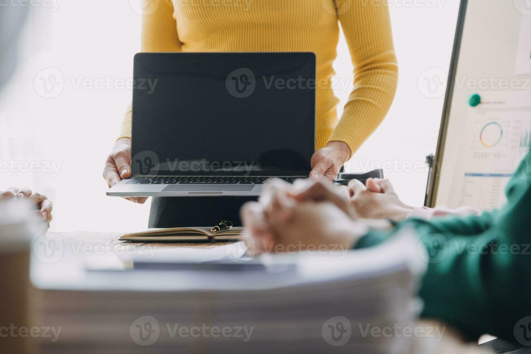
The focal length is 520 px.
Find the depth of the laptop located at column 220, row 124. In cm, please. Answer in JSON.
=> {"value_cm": 86.6}
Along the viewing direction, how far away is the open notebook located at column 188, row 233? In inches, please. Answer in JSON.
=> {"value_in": 27.1}
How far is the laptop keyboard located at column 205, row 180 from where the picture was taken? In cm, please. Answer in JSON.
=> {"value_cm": 84.4}
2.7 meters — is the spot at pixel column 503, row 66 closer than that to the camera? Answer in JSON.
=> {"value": true}
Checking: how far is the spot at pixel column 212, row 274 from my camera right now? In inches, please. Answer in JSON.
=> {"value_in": 13.7}
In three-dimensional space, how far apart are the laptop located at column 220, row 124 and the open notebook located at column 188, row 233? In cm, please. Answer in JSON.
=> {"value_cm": 24.3}
